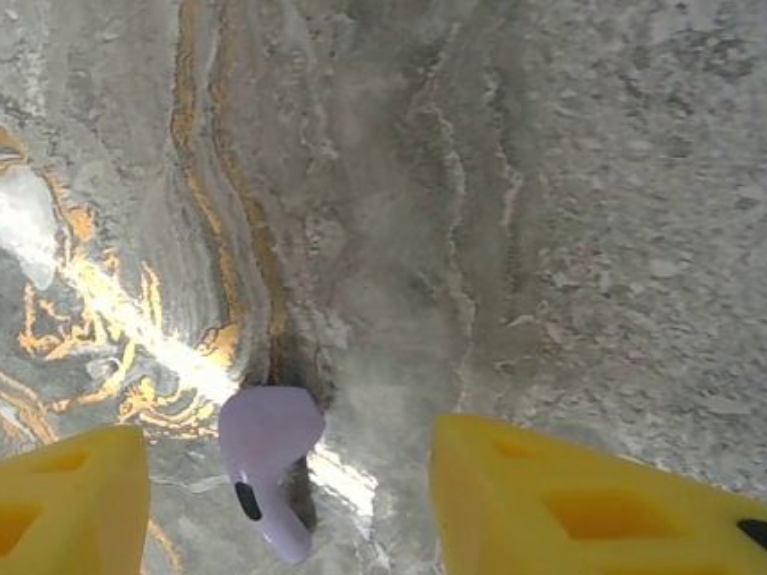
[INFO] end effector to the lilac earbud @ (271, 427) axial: 12mm
